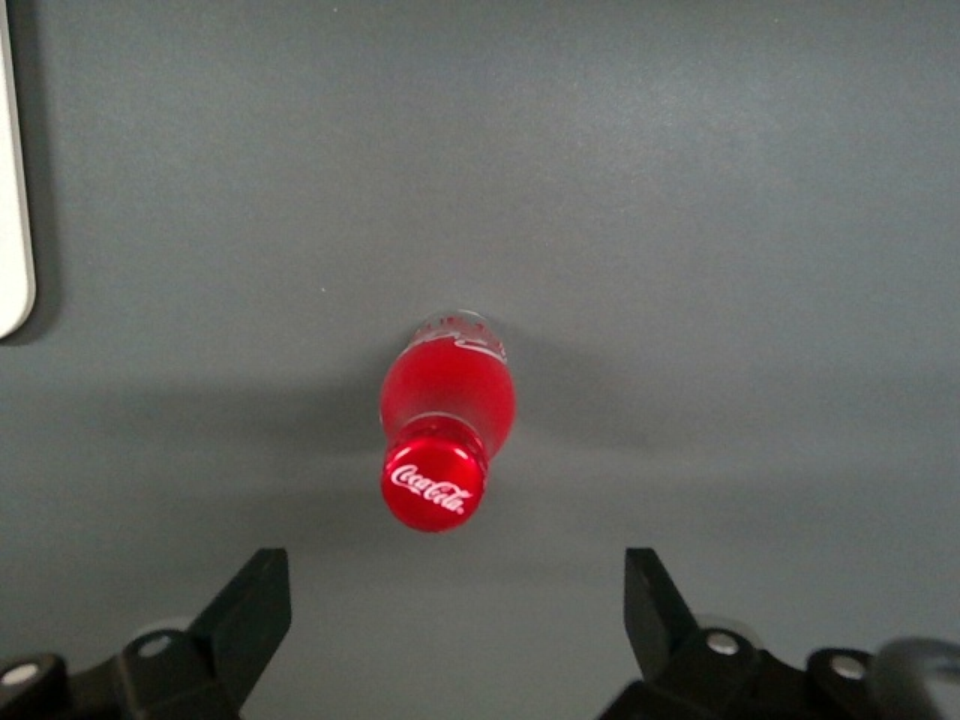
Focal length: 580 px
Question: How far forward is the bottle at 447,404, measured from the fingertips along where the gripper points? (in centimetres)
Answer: 2.3 centimetres more.

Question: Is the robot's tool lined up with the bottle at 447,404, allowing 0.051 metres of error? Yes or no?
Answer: Yes.

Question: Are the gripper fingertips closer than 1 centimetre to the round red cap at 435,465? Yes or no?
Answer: No.

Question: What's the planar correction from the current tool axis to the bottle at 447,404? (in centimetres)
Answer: It's 0.2 centimetres to the left and 3.8 centimetres up.

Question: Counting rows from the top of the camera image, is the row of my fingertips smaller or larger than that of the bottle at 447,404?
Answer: The row number is larger for the fingertips.

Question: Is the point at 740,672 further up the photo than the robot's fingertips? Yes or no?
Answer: No.

